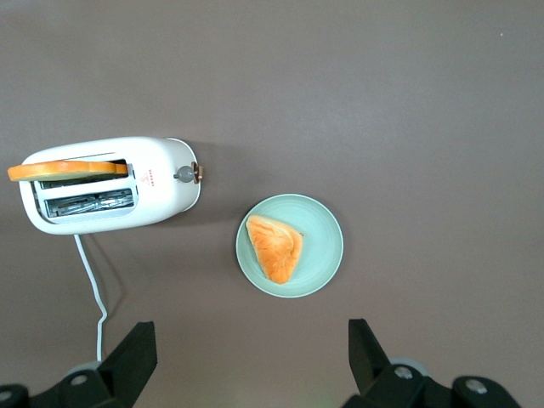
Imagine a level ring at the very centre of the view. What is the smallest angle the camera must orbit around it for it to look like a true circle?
about 8°
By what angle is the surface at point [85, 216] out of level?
about 30°
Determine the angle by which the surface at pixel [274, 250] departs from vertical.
about 81°
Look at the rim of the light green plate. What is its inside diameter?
about 18.3 cm
